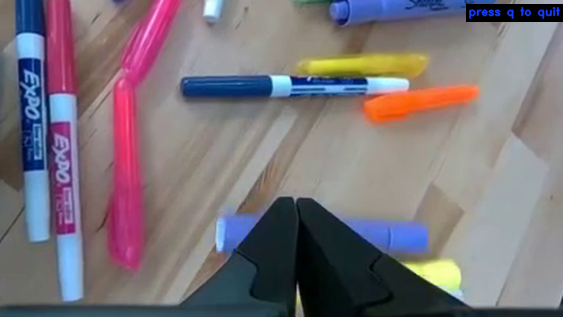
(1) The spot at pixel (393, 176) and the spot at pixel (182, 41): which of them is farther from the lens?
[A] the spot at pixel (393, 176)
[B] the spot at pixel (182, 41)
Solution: [A] the spot at pixel (393, 176)
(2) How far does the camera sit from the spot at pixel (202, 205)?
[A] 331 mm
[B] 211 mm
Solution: [B] 211 mm
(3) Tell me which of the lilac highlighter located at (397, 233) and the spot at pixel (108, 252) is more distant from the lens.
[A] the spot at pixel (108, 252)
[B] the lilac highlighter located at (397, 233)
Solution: [B] the lilac highlighter located at (397, 233)
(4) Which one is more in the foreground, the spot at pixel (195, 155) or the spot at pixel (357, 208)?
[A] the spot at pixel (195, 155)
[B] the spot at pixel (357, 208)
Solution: [A] the spot at pixel (195, 155)
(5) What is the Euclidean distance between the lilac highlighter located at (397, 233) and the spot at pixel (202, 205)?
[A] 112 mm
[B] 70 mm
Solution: [A] 112 mm
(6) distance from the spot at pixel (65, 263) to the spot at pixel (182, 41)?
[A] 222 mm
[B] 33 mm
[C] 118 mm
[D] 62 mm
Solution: [C] 118 mm
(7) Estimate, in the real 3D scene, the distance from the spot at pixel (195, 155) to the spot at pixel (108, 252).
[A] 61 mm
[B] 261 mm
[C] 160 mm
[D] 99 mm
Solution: [A] 61 mm
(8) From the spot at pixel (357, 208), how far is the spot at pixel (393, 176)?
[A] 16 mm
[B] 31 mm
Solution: [B] 31 mm
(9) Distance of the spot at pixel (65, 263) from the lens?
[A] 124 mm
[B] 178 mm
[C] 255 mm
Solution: [B] 178 mm
